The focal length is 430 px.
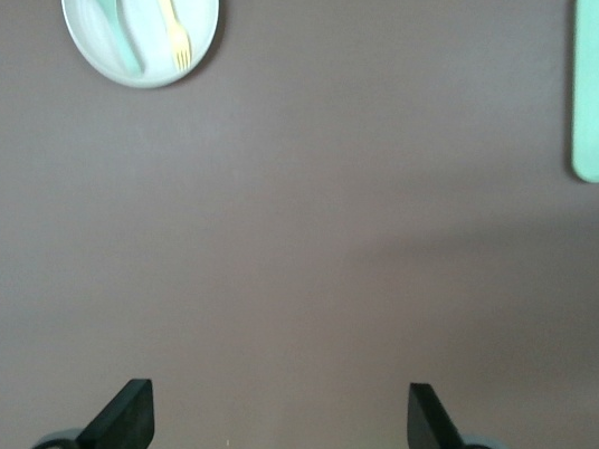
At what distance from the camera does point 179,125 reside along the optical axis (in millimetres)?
603

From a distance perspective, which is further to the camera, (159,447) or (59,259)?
(159,447)

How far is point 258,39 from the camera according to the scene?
58.2 cm

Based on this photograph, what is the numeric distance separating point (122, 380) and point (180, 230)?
26.0 centimetres

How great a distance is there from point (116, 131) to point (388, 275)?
43.3 centimetres

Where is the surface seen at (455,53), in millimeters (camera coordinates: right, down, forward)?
(207, -227, 578)

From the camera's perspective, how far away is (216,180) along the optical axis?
613 mm

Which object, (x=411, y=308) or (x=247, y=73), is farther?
(x=411, y=308)

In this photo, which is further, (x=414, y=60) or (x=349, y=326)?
(x=349, y=326)

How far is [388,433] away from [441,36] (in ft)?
1.93

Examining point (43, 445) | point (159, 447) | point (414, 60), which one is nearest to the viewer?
point (43, 445)

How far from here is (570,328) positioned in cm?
63.2

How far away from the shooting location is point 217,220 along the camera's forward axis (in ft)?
2.04

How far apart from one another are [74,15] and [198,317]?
1.447 feet

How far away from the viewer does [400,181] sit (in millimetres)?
606

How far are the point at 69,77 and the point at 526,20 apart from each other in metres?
0.61

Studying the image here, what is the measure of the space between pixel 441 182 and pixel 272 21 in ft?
1.03

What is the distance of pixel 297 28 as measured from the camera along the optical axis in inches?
22.78

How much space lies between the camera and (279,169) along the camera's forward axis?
60.8 centimetres

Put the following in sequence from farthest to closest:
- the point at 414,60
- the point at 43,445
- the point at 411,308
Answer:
the point at 411,308 > the point at 414,60 > the point at 43,445

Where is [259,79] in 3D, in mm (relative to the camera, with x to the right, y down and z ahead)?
(-53, -194, 590)

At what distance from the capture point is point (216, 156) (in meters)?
0.61

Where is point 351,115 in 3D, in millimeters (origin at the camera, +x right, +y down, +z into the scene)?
(71, -147, 594)
